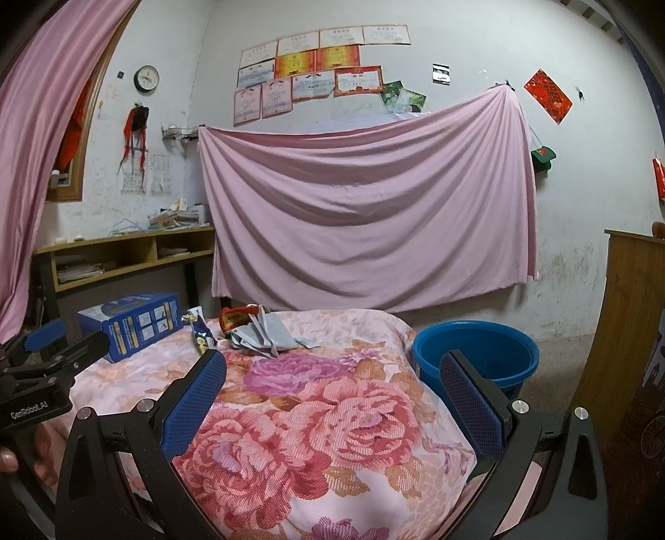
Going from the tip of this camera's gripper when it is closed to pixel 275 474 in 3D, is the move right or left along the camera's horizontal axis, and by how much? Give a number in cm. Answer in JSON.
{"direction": "left", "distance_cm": 4.0}

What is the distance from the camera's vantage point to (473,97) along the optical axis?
3.183 ft

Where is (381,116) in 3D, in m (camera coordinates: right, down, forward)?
(0.274, -0.845, 1.134)

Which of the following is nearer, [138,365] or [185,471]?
[185,471]

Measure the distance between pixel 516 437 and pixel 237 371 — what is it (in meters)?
0.309

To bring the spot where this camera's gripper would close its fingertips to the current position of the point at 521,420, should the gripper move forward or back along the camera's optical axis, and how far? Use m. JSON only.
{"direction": "back", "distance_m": 0.078}

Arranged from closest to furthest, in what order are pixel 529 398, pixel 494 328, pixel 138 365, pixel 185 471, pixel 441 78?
1. pixel 185 471
2. pixel 138 365
3. pixel 494 328
4. pixel 529 398
5. pixel 441 78

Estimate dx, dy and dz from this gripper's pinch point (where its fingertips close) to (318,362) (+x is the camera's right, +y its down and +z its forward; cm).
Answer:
(-1.6, 7.7, 19.9)

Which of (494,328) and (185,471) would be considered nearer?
(185,471)

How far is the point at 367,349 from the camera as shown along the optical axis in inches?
14.64

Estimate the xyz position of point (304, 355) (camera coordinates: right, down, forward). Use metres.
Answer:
(-0.036, 0.112, 0.352)

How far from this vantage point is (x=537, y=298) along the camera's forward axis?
111.1 cm

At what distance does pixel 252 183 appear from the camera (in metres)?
1.286

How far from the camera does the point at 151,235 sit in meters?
0.880

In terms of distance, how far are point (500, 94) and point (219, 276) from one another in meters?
1.947

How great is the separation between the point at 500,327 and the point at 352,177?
0.979 meters

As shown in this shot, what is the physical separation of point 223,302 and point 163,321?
3.809ft

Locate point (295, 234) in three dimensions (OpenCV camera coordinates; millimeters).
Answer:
(-174, -220, 1293)

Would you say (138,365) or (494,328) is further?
(494,328)

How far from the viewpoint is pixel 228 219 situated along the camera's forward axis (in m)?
1.298

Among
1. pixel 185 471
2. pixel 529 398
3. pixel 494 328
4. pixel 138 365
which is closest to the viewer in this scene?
pixel 185 471

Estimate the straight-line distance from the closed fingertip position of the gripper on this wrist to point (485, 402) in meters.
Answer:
0.082

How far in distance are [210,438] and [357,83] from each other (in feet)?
5.145

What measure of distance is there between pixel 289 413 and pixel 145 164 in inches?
61.99

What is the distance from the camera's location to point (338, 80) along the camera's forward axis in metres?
1.137

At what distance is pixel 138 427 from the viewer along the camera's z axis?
4.9cm

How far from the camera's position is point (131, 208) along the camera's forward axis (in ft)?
3.460
